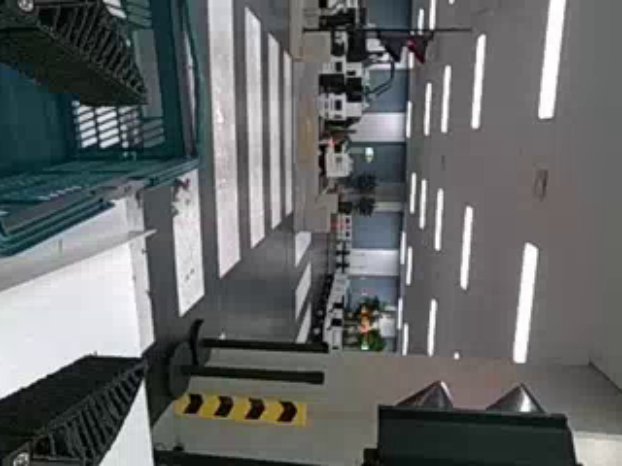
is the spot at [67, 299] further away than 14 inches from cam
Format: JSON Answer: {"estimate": true}
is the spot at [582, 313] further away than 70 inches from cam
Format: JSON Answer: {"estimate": true}
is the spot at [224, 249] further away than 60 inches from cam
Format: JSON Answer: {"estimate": true}
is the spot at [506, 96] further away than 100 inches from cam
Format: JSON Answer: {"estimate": true}
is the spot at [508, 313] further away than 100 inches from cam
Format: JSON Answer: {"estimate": true}
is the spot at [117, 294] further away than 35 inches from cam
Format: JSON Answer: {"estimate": false}
